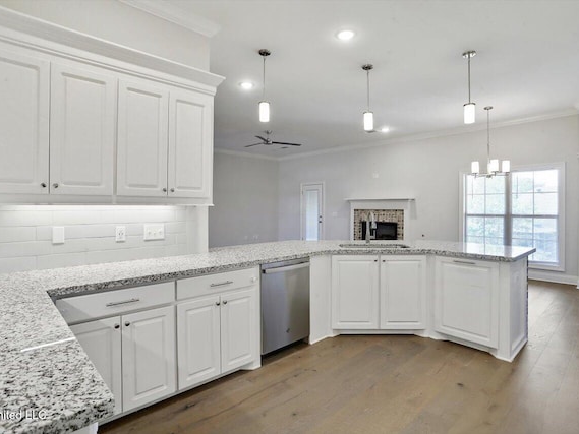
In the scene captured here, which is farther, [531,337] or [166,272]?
[531,337]

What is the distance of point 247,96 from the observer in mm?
4886

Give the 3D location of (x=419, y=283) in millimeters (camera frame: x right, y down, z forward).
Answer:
(1244, 633, 3360)

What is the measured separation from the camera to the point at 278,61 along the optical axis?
376 centimetres

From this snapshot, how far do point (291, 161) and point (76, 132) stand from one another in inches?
315

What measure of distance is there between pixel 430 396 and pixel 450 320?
3.53 feet

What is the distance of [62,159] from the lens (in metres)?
2.07

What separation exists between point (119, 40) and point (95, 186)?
3.60 feet

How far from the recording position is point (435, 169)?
7.18 meters

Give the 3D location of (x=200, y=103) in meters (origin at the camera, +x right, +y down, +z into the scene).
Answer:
(-0.69, -0.89, 2.73)

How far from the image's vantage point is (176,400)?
2.26m

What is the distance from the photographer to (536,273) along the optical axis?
239 inches

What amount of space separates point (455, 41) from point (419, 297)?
8.08ft

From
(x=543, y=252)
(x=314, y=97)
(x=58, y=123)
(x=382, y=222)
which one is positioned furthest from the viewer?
(x=382, y=222)

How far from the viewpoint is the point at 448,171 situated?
700 centimetres

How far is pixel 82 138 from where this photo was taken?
2.15m

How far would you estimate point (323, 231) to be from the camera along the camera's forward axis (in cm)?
928

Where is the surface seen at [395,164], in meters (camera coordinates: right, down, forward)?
(2.35, -1.17, 7.81)

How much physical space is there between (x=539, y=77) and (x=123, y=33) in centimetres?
460

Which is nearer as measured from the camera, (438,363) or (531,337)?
(438,363)

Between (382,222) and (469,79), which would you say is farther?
(382,222)

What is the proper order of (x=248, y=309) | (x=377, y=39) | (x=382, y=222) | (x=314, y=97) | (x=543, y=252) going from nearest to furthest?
(x=248, y=309) → (x=377, y=39) → (x=314, y=97) → (x=543, y=252) → (x=382, y=222)

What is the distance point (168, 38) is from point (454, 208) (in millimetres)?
6042
